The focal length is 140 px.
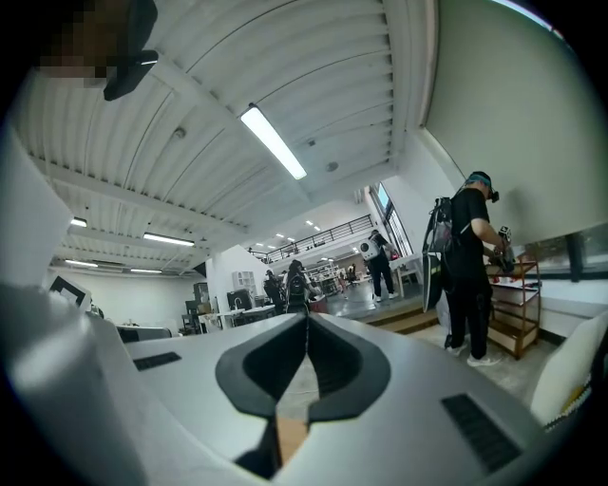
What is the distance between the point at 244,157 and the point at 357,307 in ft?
11.39

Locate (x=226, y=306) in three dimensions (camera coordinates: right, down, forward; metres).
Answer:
(-2.424, 1.900, 3.794)

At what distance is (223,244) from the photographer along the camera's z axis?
389.8 centimetres

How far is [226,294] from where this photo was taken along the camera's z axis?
157.03 inches

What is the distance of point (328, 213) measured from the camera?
530.7 cm

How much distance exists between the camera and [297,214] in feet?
10.36

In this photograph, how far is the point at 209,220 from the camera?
267.9cm

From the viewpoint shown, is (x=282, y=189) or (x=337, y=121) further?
(x=282, y=189)

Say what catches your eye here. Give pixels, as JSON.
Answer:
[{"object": "wooden shelf", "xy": [513, 308]}, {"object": "backpack", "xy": [439, 231]}]

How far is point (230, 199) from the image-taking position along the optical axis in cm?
243.8

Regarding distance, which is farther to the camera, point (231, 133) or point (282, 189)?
point (282, 189)

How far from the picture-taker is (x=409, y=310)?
182.8cm

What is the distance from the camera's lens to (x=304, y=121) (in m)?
1.44

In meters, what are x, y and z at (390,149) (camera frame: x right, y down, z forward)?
(1.531, -1.714, 2.119)

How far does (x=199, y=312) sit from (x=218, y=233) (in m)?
2.92

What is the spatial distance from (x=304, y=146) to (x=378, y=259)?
234.6 centimetres

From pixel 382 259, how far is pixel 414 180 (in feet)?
5.09
